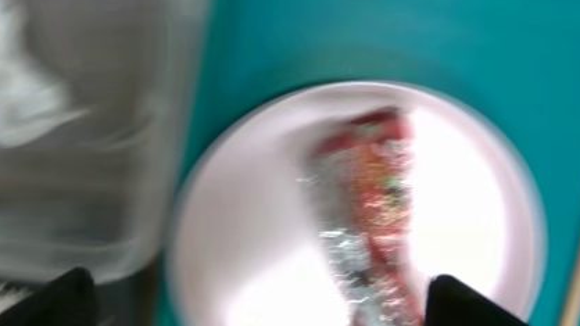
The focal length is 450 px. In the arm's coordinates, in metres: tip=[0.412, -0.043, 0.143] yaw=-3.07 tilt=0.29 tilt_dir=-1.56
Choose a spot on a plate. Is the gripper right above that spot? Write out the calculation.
Plate: at (264, 312)
Spot straight below the gripper: (256, 157)
Gap right in the image ≈ 0.005 m
Gap up in the image ≈ -0.090 m
Image right, in the arm's axes = (cos(yaw), sin(yaw)) = (cos(-3.07), sin(-3.07)) = (-0.997, -0.072)
Image up, in the arm's axes = (-sin(yaw), cos(yaw)) = (0.072, -0.997)
Move = gap right × image right + gap up × image up = 0.005 × (-0.997, -0.072) + (-0.090) × (0.072, -0.997) = (-0.011, 0.089) m
New position = tip + move = (0.412, -0.043) + (-0.011, 0.089) = (0.401, 0.046) m
Distance to move = √((-0.011)² + 0.089²) = 0.090 m
Lined up (within 0.02 m)? 0.090 ≥ 0.02, so no
